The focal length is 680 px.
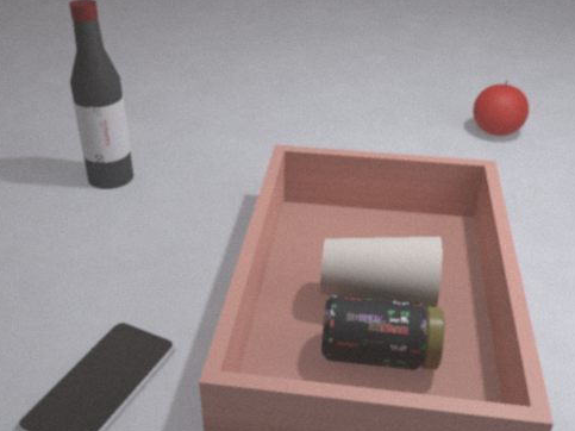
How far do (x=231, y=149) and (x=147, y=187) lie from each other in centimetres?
14.6

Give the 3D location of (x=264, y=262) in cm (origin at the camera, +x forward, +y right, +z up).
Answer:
(72.8, -2.4, -5.0)

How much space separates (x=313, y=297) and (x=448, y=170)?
230 millimetres

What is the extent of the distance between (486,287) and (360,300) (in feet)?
0.572

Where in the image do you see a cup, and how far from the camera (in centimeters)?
(383, 268), 64.5 centimeters

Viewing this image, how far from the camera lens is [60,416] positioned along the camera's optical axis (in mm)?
571

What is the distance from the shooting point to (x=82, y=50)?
0.790m

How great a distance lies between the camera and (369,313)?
600 millimetres

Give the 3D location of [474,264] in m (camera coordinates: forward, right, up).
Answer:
(0.754, 0.206, -0.054)

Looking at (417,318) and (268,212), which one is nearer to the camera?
(417,318)

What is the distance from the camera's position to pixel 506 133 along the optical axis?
38.85 inches

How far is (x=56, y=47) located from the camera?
129.4cm

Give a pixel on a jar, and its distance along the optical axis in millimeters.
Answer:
(382, 332), 593 millimeters

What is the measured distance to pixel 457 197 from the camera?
0.818 m

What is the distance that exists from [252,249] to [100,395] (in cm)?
19.1

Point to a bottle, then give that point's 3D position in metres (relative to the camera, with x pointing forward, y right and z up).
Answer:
(99,102), at (0.813, -0.224, 0.134)

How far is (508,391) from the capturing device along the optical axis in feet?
1.885

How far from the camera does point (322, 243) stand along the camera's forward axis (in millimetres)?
784

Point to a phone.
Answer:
[95, 391]
